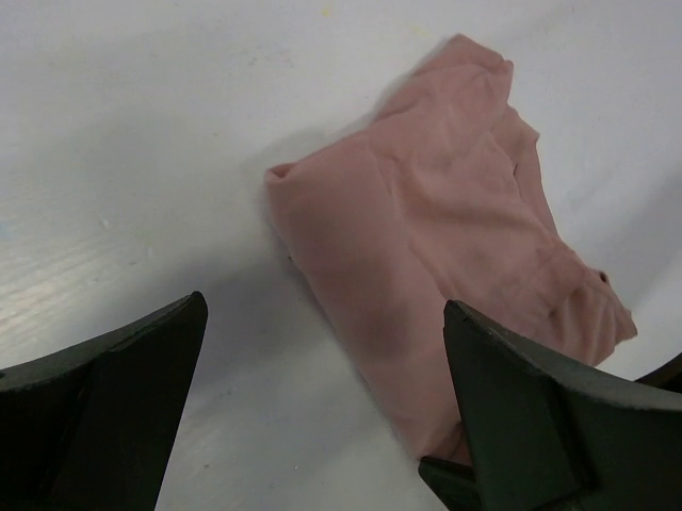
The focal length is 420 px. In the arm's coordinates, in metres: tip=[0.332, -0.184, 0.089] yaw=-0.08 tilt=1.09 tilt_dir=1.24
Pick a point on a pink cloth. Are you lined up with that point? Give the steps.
Pink cloth: at (420, 212)
Going straight down, the gripper lands at: (263, 311)
Offset right in the picture ~ 0.088 m
Offset up in the picture ~ 0.061 m
Picture right, in the arm's axes = (cos(yaw), sin(yaw)) = (cos(-0.08), sin(-0.08)) = (0.997, -0.080)
Picture up, in the arm's axes = (-sin(yaw), cos(yaw)) = (0.080, 0.997)
Move = offset right * picture right + offset up * picture up = 0.088 * (0.997, -0.080) + 0.061 * (0.080, 0.997) = (0.093, 0.054) m
New position = tip + move = (0.332, -0.184) + (0.093, 0.054) = (0.425, -0.130) m
Distance to move = sqrt(0.093**2 + 0.054**2) = 0.108 m
Lined up (within 0.02 m)? 0.108 >= 0.02, so no
